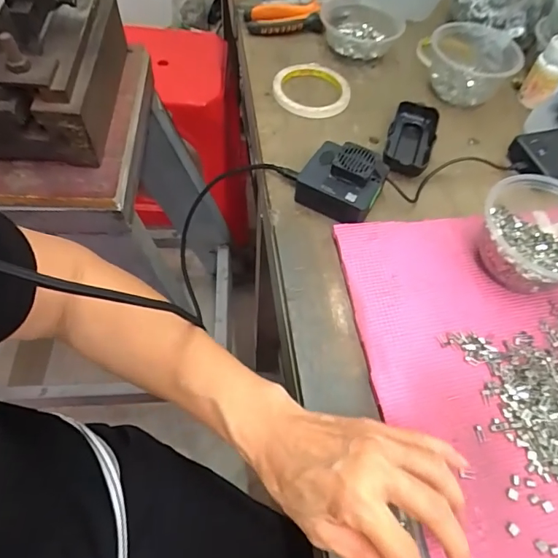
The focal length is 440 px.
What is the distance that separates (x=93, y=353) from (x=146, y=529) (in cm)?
19.5

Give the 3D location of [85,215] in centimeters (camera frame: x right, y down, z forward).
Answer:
(-22.3, -7.4, 52.3)

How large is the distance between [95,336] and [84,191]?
237 mm

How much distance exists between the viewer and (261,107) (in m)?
0.55

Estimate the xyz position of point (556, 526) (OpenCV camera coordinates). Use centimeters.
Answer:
(19.6, 17.5, 30.6)

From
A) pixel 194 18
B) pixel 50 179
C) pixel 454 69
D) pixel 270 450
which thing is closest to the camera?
pixel 270 450

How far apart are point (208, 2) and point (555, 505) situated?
1551 millimetres

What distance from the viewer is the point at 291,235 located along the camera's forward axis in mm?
446

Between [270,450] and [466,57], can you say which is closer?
[270,450]

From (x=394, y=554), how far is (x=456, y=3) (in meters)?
0.71

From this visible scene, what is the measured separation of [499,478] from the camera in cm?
32.3

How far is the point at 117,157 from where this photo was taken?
0.54m

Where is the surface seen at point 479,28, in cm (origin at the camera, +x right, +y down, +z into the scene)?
(28.7, -35.8, 61.2)

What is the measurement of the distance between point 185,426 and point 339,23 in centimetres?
76.3

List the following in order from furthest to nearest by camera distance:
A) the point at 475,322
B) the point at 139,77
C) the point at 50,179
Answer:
the point at 139,77
the point at 50,179
the point at 475,322

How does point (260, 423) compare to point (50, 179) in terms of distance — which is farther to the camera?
point (50, 179)

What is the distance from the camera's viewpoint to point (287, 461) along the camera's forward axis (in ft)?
0.91

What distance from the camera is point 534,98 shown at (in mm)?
564

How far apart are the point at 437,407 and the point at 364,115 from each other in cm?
36.0

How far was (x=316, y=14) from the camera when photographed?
611mm

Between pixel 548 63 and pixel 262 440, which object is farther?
pixel 548 63

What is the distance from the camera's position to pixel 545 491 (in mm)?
318

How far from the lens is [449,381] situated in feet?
1.18
